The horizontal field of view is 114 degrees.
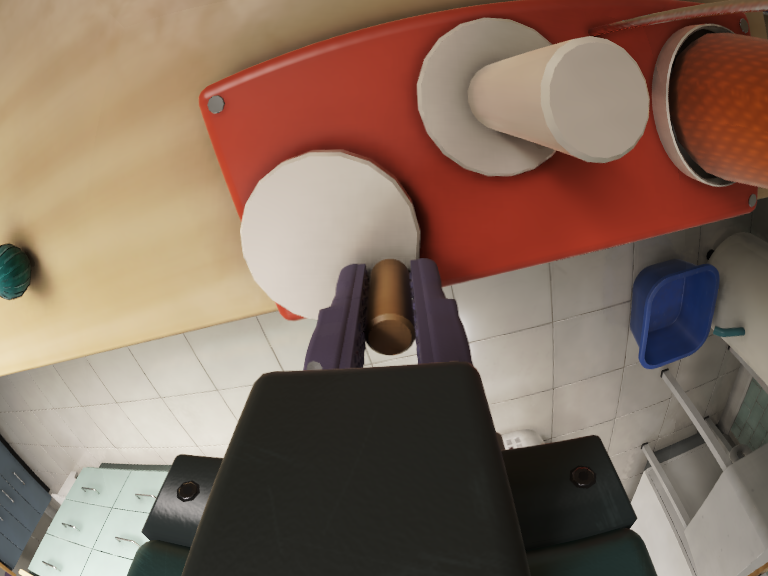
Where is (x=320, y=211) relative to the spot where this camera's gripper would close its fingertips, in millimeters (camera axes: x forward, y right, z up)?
(-5, -30, 29)

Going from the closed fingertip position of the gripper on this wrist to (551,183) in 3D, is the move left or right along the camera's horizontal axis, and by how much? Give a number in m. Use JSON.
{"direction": "right", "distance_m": 0.078}

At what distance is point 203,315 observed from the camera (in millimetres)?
242

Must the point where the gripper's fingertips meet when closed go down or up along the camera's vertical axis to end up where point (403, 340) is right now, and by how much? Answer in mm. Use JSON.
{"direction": "down", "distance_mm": 22}

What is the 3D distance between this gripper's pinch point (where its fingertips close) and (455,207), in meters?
0.046

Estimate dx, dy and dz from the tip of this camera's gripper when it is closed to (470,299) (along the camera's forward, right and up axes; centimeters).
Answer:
(95.5, 25.4, -3.8)

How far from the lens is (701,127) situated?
0.122 m

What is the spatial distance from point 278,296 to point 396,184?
7.8 cm

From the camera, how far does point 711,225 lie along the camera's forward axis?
3.214 feet

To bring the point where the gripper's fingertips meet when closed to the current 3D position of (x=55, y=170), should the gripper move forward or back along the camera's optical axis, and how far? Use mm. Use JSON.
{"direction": "forward", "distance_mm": 22}

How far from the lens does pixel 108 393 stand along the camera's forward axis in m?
1.375

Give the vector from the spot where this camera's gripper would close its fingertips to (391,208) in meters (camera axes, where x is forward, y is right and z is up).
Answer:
(-0.006, 0.001, 0.030)

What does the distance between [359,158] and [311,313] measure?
0.258ft

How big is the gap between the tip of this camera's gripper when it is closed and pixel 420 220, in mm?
33

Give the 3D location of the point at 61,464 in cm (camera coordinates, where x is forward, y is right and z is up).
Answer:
(176.7, -218.8, -119.8)

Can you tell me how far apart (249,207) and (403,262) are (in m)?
0.074

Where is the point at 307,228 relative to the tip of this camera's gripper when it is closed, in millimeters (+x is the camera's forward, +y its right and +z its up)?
(-1, -36, 22)

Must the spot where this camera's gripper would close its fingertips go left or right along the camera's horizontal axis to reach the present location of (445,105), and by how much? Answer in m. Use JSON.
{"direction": "right", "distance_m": 0.023}

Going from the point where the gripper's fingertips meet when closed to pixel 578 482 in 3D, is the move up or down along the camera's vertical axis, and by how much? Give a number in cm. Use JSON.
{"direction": "down", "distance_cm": 3.5}

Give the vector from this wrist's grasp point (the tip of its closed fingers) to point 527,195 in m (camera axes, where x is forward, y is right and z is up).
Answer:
(0.003, 0.066, 0.040)
